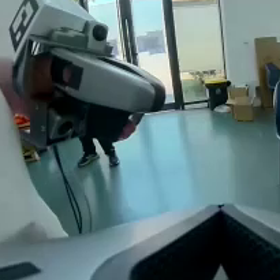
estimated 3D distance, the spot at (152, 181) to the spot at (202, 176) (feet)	1.6
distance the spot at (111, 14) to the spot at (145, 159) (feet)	9.4
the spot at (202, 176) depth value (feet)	6.2
